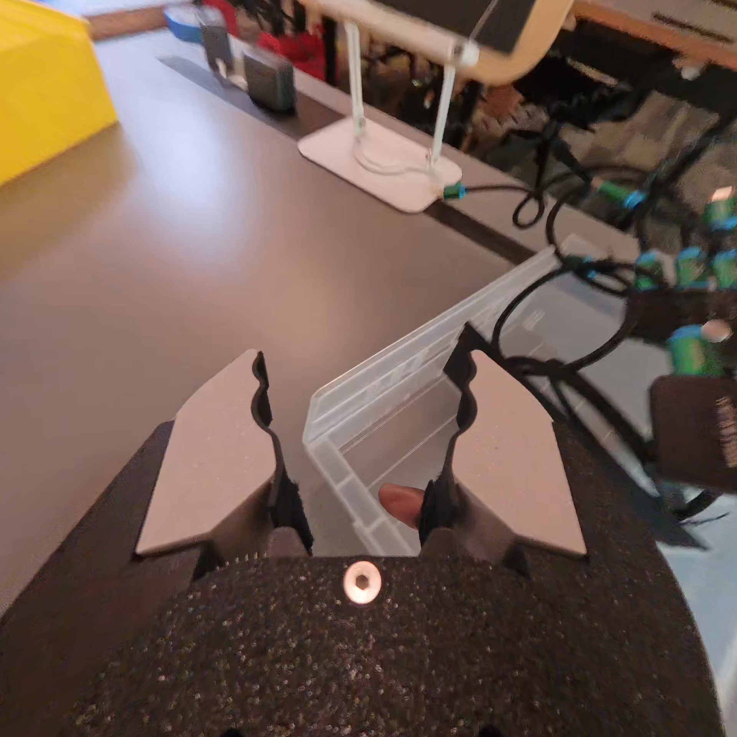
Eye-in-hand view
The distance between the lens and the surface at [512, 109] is 83 in.
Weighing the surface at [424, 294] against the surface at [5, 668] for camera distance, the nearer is the surface at [5, 668].
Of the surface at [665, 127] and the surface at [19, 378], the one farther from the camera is the surface at [665, 127].
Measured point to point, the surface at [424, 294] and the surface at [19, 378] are 15 in apart.
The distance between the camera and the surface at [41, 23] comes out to 15 in.
